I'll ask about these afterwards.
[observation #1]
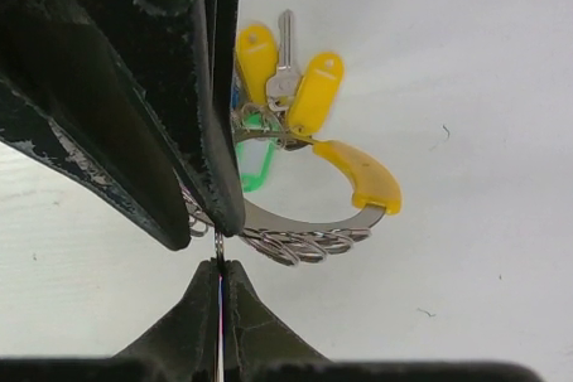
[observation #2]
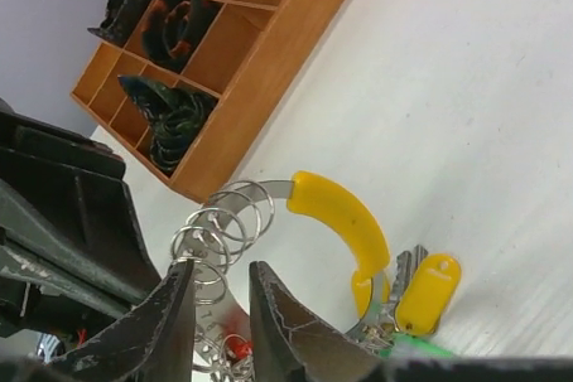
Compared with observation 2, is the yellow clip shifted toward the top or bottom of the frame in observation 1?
Top.
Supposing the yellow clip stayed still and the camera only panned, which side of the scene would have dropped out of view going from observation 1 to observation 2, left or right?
Right.
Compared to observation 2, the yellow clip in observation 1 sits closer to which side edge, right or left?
Left.
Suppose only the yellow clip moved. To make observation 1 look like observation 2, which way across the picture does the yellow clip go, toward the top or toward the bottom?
Toward the bottom.
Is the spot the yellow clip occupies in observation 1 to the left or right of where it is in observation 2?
Left.
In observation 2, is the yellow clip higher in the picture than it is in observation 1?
No.
